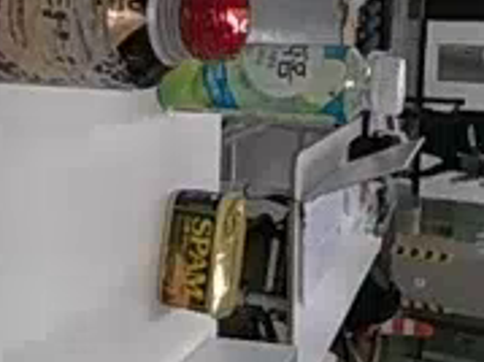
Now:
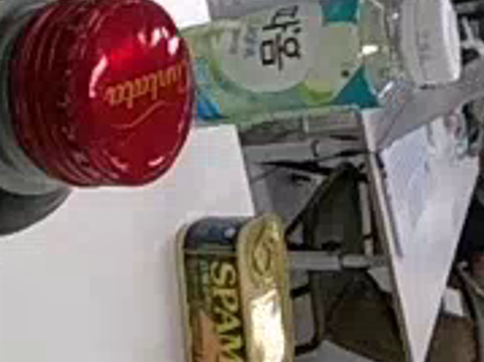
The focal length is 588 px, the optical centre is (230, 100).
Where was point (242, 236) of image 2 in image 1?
[222, 201]
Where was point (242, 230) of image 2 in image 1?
[222, 198]
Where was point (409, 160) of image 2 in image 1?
[326, 220]
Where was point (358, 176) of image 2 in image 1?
[273, 232]
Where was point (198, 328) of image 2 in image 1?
[172, 265]
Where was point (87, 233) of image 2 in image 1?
[124, 167]
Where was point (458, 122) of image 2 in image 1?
[371, 201]
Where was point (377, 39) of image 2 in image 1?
[355, 77]
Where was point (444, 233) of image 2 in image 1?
[340, 296]
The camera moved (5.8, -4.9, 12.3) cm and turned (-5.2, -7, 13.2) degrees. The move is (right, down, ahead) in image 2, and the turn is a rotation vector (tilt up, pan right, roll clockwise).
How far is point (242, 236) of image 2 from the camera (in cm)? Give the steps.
In image 1: (222, 201)
Lens distortion: small
Corrected for the turn = (222, 201) rotated by (5.2, 7, -13.2) degrees = (310, 139)
Disparity in y = 139 - 236 = -97 px
Pixels from centre = 139 - 100 = 39 px
Depth = (focal length * move down - pixels from centre * move ahead) / disparity = (588 * (-4.9) - 39 * 12.3) / (-97) = (-2881.2 - 479.7) / (-97) = -3360.9 / (-97) = 34.6 cm
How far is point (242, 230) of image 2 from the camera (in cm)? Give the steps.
In image 1: (222, 198)
Lens distortion: small
Corrected for the turn = (222, 198) rotated by (5.2, 7, -13.2) degrees = (310, 136)
Disparity in y = 136 - 230 = -94 px
Pixels from centre = 136 - 100 = 36 px
Depth = (focal length * move down - pixels from centre * move ahead) / disparity = (588 * (-4.9) - 36 * 12.3) / (-94) = (-2881.2 - 442.8) / (-94) = -3324 / (-94) = 35.4 cm
